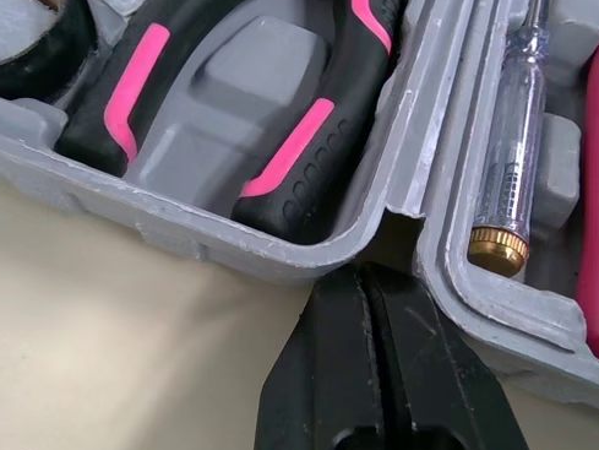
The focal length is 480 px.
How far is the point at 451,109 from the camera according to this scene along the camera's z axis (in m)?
0.098

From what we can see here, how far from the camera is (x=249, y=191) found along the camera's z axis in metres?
0.084

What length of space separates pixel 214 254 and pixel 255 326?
0.058 ft

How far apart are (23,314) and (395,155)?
76 mm

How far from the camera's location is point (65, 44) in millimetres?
98

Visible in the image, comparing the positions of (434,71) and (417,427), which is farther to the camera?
(434,71)

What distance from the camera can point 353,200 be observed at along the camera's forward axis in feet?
0.290

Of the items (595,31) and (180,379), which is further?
(595,31)

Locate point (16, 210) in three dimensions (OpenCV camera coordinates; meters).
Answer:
(-0.057, -0.003, 0.099)

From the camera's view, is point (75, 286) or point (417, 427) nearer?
point (417, 427)

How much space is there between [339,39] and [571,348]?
7.8cm

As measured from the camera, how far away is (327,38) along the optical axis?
0.118m

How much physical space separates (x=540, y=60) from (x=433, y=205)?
0.202 feet

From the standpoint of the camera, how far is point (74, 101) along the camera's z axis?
0.096 m

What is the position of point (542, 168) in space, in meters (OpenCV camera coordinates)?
(0.055, -0.013, 0.107)

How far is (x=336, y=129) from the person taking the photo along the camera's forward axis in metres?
0.093

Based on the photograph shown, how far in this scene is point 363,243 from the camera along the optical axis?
3.15 inches
